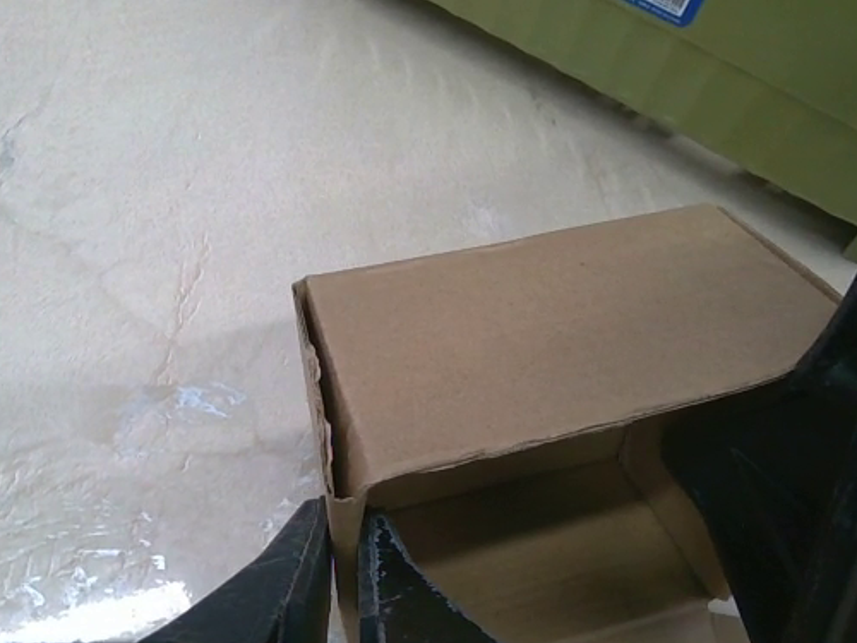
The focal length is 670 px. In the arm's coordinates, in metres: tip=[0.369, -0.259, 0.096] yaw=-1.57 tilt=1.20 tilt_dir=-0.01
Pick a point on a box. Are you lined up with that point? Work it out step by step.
Box: pixel (496, 388)
Spot straight below the gripper: (346, 520)
Offset right in the image ≈ 0.029 m
Offset up in the image ≈ 0.019 m
Image right, in the arm's axes = (cos(yaw), sin(yaw)) = (cos(-1.57), sin(-1.57)) = (0.001, -1.000)
Image up, in the arm's axes = (-sin(yaw), cos(yaw)) = (1.000, 0.001)
Move = offset right × image right + offset up × image up = 0.029 × (0.001, -1.000) + 0.019 × (1.000, 0.001) = (0.019, -0.029) m
Target = tip + move = (0.369, -0.259) + (0.019, -0.029) = (0.388, -0.288) m
Distance to move = √(0.019² + (-0.029)²) = 0.035 m
Lined up (within 0.02 m)? 0.035 ≥ 0.02, so no
